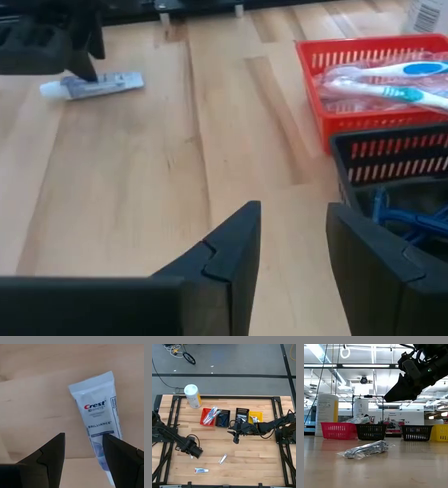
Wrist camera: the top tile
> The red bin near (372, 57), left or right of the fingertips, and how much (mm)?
Right: 92 mm
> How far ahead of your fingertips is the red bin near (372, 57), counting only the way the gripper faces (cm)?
Around 24.7 cm
